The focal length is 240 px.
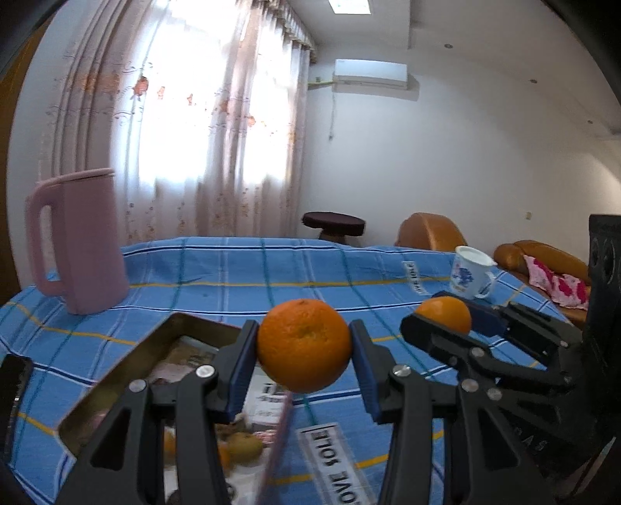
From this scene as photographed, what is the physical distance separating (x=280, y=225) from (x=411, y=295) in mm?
1959

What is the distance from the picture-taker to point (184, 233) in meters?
1.176

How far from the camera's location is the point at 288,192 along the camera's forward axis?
2.319 meters

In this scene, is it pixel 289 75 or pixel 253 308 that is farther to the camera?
pixel 289 75

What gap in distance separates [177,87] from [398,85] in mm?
2203

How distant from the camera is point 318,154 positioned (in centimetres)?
244.2

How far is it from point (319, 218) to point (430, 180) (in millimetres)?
1303

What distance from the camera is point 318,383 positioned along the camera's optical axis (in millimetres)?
94

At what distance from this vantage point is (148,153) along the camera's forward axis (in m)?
0.823

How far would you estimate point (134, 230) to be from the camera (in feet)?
2.787

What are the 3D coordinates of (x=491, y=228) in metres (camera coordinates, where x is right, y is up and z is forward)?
(2.130, 0.425, 2.051)

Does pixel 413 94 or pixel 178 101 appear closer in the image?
pixel 178 101

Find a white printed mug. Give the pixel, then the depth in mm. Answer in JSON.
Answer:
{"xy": [470, 277], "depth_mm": 413}

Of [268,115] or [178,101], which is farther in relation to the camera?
[268,115]

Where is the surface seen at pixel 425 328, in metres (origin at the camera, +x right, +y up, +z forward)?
(0.064, -0.033, 0.111)

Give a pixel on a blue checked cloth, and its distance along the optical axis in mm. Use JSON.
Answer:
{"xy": [233, 272], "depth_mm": 407}

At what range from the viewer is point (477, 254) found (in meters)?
0.441

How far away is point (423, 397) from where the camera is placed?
0.060m

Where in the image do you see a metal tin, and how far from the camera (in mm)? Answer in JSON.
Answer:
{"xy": [117, 373], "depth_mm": 142}

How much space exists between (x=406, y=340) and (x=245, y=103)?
1711 mm

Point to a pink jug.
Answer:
(80, 243)
